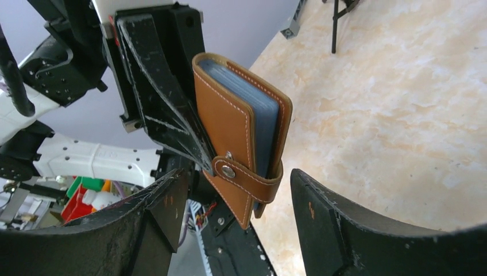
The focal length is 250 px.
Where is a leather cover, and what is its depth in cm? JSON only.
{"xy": [225, 113], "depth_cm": 13.8}
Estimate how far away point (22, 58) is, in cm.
53.8
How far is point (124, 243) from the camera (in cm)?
7.1
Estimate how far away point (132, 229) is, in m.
0.076
